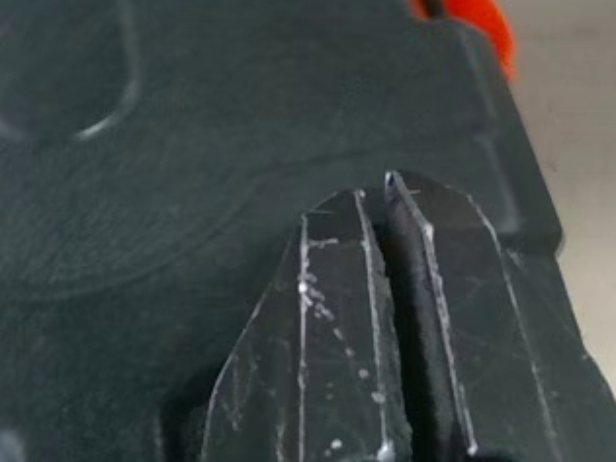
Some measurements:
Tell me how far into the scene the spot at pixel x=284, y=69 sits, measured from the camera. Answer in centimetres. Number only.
11.4

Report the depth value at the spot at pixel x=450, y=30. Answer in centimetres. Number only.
11.5

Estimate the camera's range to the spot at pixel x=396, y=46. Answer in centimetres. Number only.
11.5

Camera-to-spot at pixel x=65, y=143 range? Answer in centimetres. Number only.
10.4

